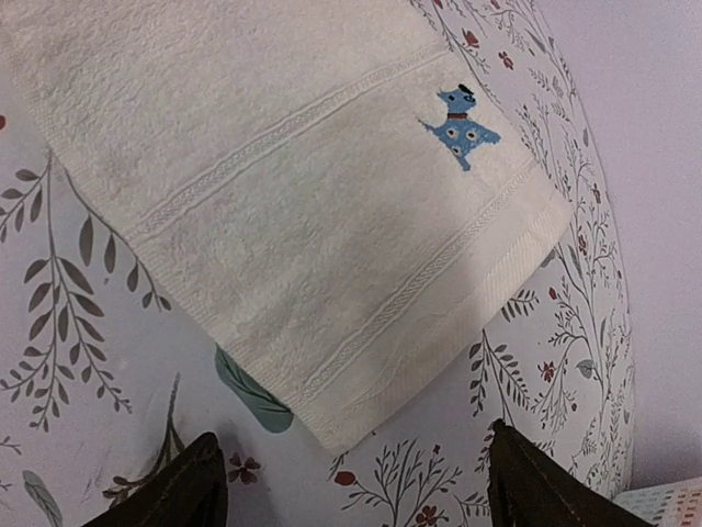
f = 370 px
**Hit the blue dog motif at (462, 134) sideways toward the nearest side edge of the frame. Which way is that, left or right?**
right

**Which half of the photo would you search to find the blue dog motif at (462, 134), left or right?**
right

